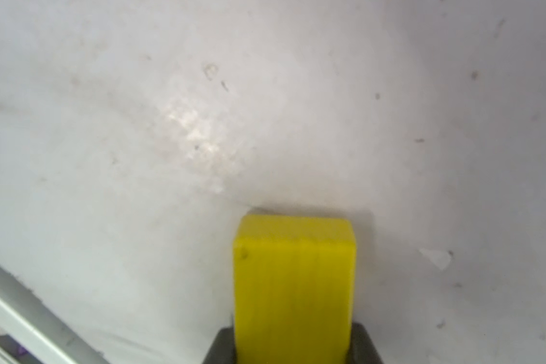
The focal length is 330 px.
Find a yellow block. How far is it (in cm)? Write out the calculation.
Pixel: (295, 255)
Opposite edges: (235, 335), (349, 335)
Size in the image = 349 - 235 = 114 px
Actual size ≈ 2.8 cm
Distance from the camera = focal length × actual size / size in the image = 330 × 2.8 / 114 = 8.1 cm
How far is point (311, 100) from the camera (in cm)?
8.0
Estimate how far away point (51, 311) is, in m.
0.106
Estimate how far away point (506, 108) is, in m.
0.077
